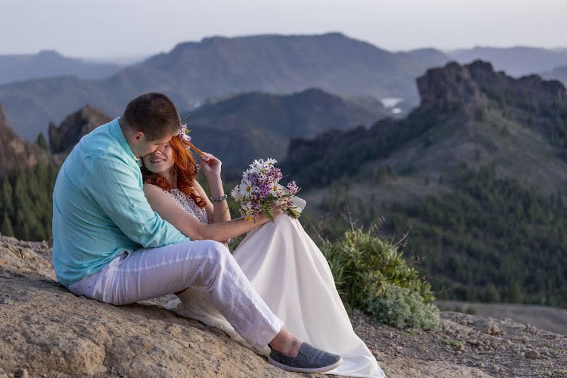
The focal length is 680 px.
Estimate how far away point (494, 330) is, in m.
7.957
